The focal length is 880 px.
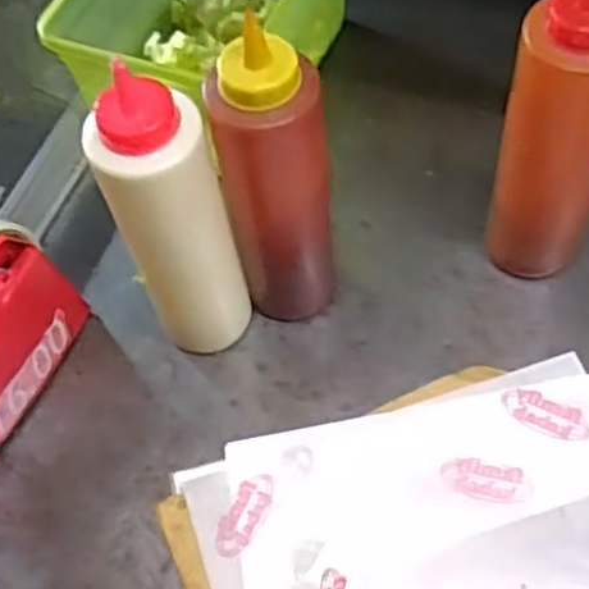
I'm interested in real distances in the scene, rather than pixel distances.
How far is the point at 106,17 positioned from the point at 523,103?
34.7 cm

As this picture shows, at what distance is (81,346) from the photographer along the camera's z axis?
0.590m

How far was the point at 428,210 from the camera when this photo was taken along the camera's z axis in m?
0.620

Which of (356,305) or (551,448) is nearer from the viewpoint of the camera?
(551,448)

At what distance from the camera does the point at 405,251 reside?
0.603 m

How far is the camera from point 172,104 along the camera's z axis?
0.444 m

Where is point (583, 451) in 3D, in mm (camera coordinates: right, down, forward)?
(168, 91, 499)

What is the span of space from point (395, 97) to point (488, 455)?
1.006 ft

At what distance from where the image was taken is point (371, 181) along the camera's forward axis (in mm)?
640

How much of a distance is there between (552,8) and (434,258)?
0.189 m

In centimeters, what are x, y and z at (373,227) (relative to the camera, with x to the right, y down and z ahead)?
(5.5, -4.4, 61.6)

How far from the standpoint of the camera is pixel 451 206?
62.0 cm

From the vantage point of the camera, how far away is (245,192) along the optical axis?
0.497 metres

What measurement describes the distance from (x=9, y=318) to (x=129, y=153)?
0.152 metres

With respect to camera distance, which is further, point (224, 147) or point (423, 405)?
point (423, 405)

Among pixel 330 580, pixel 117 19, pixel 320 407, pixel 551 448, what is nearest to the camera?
pixel 330 580

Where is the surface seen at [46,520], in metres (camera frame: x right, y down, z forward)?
(-0.151, 0.138, 0.523)

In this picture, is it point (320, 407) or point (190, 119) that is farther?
point (320, 407)

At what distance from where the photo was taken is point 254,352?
0.578 meters

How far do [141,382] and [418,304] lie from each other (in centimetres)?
18.8

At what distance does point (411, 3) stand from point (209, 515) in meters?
0.458

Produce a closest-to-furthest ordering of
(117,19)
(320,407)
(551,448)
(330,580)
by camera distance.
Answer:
(330,580) → (551,448) → (320,407) → (117,19)

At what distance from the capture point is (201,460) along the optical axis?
536mm
